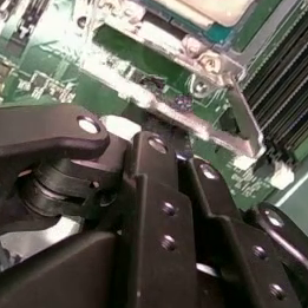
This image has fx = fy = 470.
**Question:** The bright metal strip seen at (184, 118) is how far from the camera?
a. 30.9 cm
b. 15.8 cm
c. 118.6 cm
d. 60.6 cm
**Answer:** b.

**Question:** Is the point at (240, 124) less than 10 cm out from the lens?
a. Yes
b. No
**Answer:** b.

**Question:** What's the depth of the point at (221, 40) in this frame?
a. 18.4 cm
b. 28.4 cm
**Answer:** a.

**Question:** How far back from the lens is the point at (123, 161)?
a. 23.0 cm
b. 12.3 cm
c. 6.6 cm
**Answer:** b.

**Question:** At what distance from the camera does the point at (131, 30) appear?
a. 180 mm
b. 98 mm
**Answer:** a.

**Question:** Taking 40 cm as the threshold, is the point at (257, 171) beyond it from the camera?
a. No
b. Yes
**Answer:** a.

